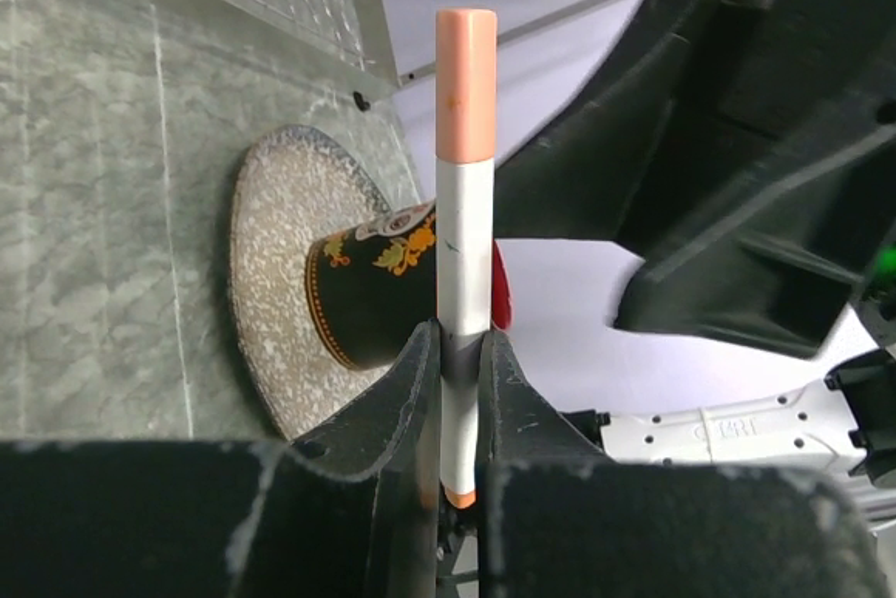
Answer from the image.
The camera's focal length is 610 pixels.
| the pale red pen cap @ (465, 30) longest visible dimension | 1 in |
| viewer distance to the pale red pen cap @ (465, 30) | 4 in |
